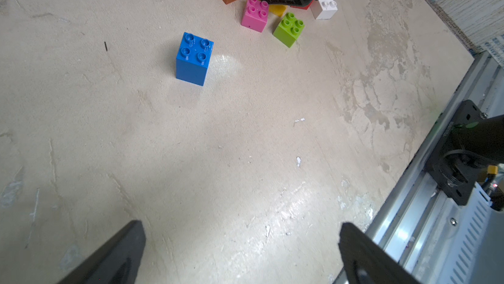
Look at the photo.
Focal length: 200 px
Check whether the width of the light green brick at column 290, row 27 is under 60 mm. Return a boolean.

True

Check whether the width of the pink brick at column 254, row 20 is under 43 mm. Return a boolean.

True

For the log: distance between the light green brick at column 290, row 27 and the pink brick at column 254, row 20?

The distance is about 52 mm.

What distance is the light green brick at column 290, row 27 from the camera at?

I'd say 281 mm.

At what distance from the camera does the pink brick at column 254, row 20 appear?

It's roughly 272 mm from the lens.

